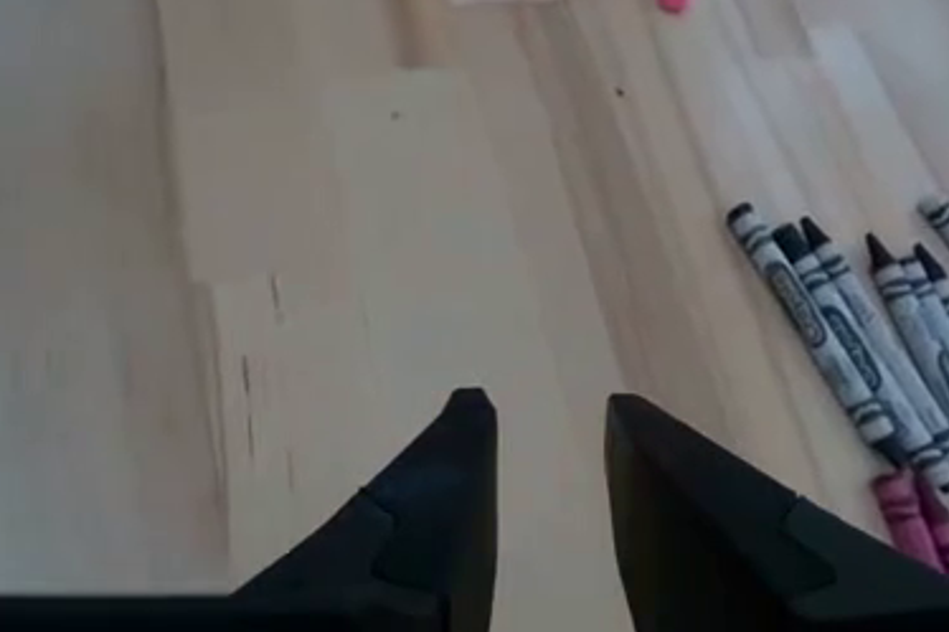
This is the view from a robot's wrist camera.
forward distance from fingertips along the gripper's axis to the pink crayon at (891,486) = 10.3 cm
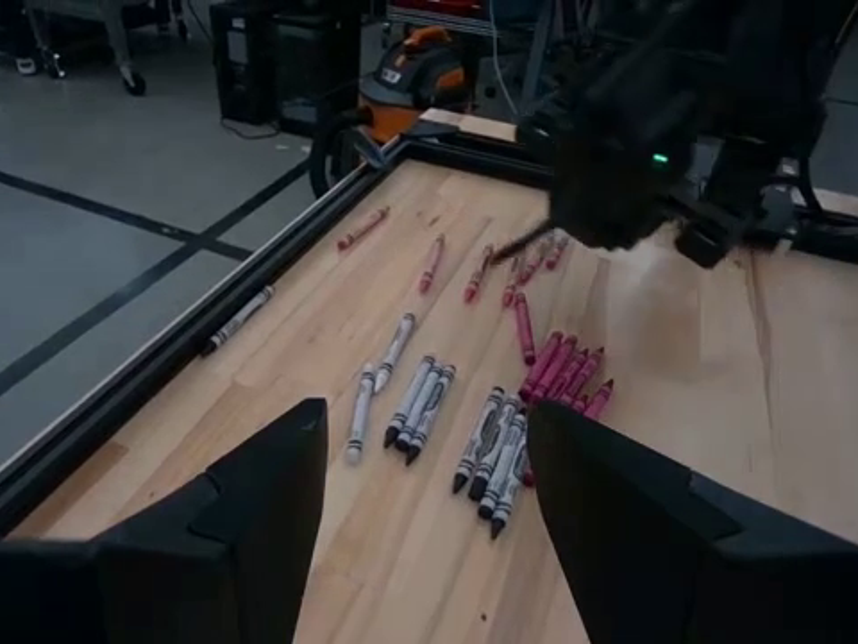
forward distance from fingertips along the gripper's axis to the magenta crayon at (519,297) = 37.1 cm
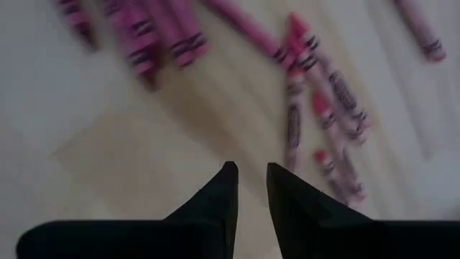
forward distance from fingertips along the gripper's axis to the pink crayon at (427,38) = 7.5 cm
